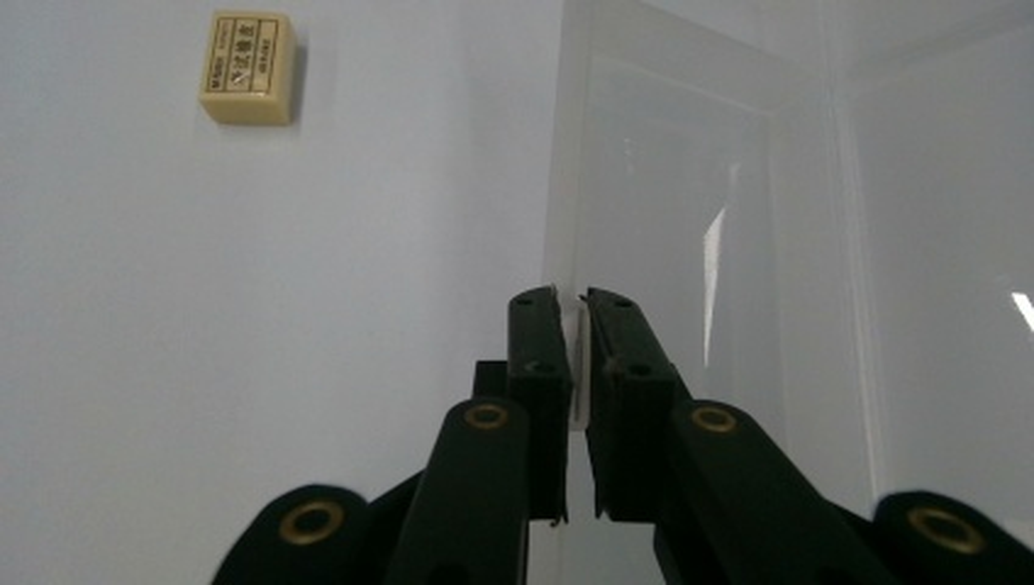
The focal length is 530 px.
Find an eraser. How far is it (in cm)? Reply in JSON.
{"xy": [249, 57], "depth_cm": 15.9}
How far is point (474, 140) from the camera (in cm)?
17.4
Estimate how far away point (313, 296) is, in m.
0.152
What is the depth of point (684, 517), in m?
0.053
